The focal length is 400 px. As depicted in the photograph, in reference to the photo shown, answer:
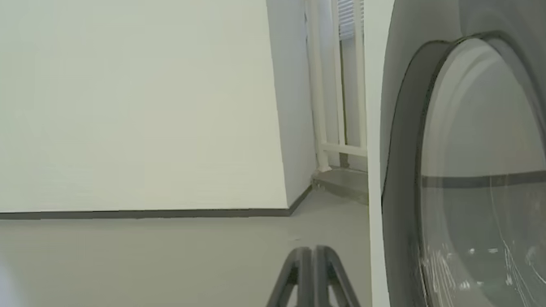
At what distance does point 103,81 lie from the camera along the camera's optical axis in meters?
1.773

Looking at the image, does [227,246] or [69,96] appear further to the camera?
[69,96]

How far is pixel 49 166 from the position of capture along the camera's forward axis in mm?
1936

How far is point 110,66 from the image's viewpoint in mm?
1750

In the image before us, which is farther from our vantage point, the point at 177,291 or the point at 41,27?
the point at 41,27

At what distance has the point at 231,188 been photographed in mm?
1812

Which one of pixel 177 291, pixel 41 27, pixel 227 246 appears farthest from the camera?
pixel 41 27

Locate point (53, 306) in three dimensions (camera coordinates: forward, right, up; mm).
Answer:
(1196, -662, -462)

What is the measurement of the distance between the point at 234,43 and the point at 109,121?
0.668 meters

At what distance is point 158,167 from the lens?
5.932ft

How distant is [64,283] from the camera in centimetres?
135.4

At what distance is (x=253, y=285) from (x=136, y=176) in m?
0.908

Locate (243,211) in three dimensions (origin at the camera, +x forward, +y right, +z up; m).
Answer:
(1.883, -0.138, -0.278)

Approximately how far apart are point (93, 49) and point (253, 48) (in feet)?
2.289

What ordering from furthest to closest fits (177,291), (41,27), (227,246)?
(41,27)
(227,246)
(177,291)

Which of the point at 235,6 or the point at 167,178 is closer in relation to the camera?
the point at 235,6

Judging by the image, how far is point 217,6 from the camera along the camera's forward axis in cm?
159.6

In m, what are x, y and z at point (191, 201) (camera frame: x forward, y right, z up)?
(1.861, -0.375, -0.224)

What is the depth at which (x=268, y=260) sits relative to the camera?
1385 mm

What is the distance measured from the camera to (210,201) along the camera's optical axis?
1.861 meters

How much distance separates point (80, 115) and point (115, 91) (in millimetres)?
218

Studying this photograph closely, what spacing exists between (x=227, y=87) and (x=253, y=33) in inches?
9.02

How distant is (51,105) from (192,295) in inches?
46.38
